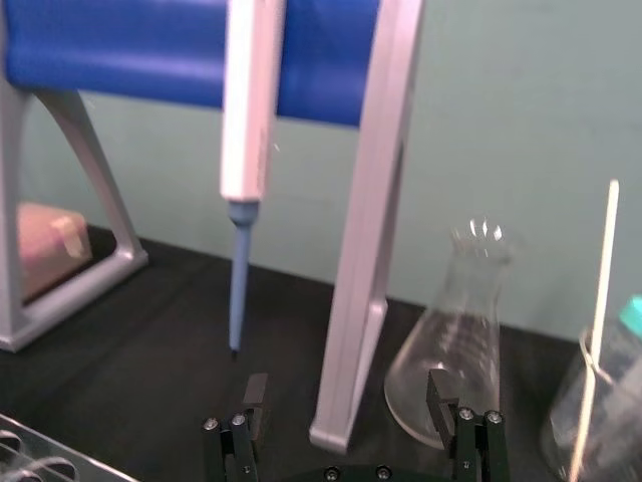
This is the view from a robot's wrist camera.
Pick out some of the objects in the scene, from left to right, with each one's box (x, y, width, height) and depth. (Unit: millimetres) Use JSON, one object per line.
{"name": "pink box", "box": [18, 203, 74, 97], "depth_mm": 404}
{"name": "white and blue pipette", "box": [221, 0, 65, 356], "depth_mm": 194}
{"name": "glass beaker", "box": [384, 218, 132, 230], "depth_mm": 241}
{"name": "glass beaker", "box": [541, 332, 101, 150], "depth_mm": 230}

